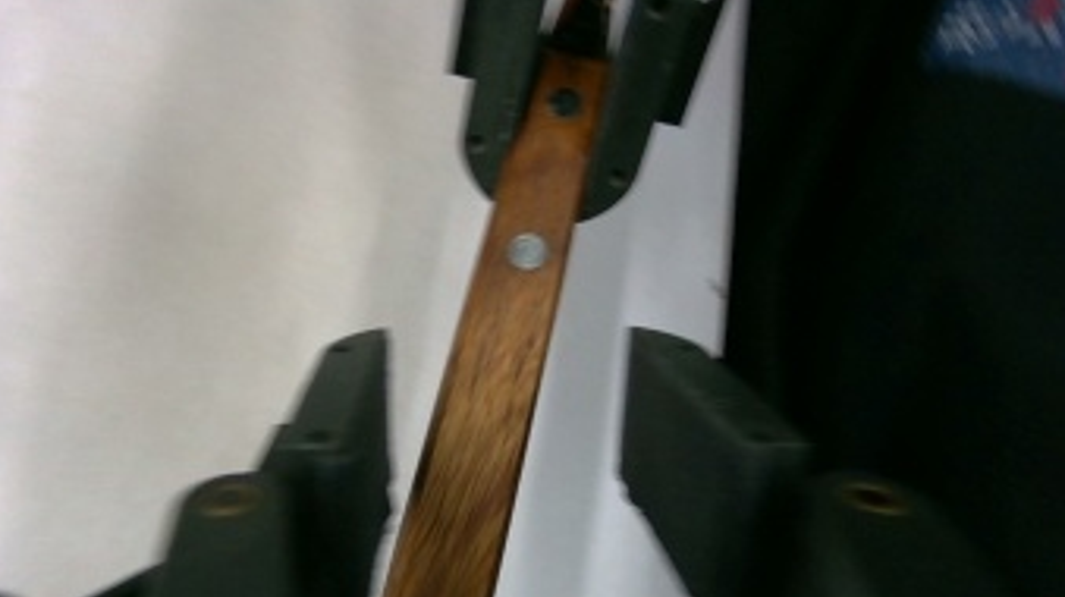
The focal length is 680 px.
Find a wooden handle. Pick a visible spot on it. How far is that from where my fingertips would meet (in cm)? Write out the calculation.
Where the fingertips would meet: at (510, 382), depth ≈ 11.4 cm
Wooden handle: at (463, 491), depth ≈ 10.1 cm
Forward = object depth - fingertip depth = 10.1 - 11.4 = -1.3 cm
Right of the fingertips ≈ -0.8 cm
Down from the fingertips ≈ 1.5 cm
Straight-line distance = √(forward² + right² + down²) = √((-1.3)² + (-0.8)² + 1.5²) = 2.1 cm
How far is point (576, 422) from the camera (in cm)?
16.2
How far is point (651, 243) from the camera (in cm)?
16.8
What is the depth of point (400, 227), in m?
0.172
